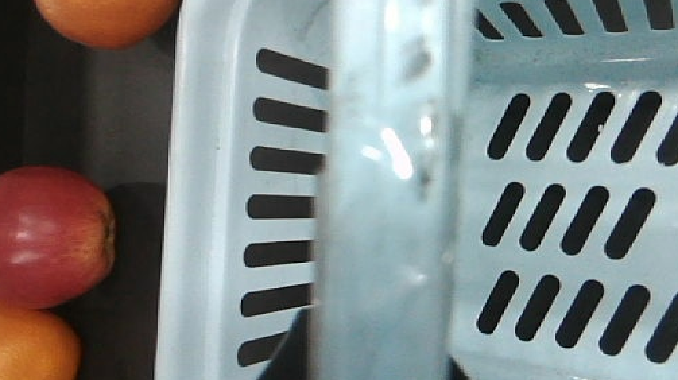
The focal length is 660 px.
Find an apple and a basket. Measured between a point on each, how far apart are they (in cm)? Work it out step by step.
Apple: pixel (37, 235), depth ≈ 40.3 cm
Basket: pixel (630, 314), depth ≈ 27.7 cm
Difference across the image ≈ 30.6 cm
Depth difference = 40.3 - 27.7 = 12.6 cm
Total distance = sqrt(difference across the image^2 + depth difference^2) = sqrt(30.6^2 + 12.6^2) = 33.1 cm
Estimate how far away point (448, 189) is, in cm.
6.7
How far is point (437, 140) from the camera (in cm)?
6.6
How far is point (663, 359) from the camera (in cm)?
27.1
